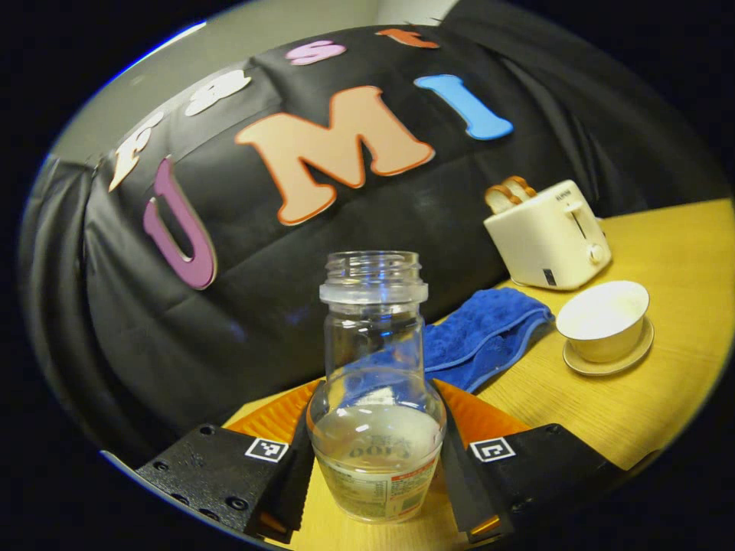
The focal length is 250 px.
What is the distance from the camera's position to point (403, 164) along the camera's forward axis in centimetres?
46.0

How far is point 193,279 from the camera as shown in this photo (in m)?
0.466

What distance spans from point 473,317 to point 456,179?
0.337 metres

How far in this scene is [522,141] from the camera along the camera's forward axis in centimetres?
47.4

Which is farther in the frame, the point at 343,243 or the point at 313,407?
the point at 343,243

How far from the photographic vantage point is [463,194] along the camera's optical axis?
47.5 cm

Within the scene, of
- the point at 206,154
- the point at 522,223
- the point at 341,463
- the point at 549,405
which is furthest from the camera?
the point at 206,154

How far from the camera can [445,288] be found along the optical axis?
0.492 m

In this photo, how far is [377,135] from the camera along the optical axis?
1.486ft

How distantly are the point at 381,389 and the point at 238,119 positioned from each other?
721mm

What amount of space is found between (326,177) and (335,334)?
0.446 m

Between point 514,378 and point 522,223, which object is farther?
point 522,223

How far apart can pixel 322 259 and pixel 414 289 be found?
401 millimetres

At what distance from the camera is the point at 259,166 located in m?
0.449

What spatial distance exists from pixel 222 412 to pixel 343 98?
0.989 m

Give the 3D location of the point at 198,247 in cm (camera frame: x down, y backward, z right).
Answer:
(-7.0, -43.5, -36.6)

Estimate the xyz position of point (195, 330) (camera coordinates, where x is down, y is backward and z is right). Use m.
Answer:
(0.151, -0.487, -0.431)

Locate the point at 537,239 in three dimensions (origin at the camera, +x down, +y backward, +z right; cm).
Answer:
(-6.1, -28.5, 24.1)

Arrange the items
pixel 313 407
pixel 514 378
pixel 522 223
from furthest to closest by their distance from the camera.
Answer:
1. pixel 522 223
2. pixel 514 378
3. pixel 313 407

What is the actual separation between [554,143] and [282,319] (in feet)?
2.969

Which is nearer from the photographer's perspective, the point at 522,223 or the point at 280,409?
the point at 280,409

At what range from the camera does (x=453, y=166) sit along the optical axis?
0.471 m

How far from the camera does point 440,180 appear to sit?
1.543 ft
